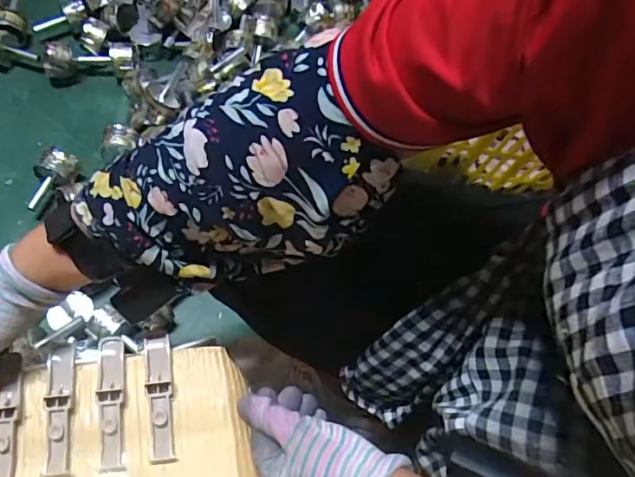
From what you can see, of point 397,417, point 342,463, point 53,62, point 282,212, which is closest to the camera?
point 282,212

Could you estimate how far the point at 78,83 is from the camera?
85.6cm

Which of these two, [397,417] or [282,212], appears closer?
[282,212]

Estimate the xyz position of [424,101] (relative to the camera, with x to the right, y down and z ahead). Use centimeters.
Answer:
(4.9, -6.5, 24.6)

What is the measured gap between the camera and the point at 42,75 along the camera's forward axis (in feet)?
2.847

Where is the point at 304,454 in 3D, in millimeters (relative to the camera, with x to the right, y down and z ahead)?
(-11, 154, 347)

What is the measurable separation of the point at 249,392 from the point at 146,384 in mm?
83

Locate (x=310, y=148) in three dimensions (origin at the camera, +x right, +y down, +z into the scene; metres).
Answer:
(-0.006, -0.050, 0.281)

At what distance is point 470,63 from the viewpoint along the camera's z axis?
0.224 metres

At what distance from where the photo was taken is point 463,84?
0.230 meters

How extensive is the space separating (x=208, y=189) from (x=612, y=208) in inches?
8.10

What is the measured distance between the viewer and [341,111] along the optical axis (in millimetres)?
268

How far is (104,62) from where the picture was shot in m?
0.856

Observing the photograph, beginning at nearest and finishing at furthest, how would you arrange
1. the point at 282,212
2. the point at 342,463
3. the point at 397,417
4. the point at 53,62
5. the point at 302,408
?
1. the point at 282,212
2. the point at 342,463
3. the point at 302,408
4. the point at 397,417
5. the point at 53,62

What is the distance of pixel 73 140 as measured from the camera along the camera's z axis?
0.812m

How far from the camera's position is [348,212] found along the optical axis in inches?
12.28

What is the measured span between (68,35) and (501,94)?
3.072 ft

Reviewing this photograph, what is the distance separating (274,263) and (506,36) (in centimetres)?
22.2

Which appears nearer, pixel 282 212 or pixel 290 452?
pixel 282 212

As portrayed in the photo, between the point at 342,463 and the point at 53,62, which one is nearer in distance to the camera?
the point at 342,463

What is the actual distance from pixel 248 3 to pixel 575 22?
87.7 cm

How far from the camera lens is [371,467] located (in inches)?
13.52

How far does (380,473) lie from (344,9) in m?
0.891
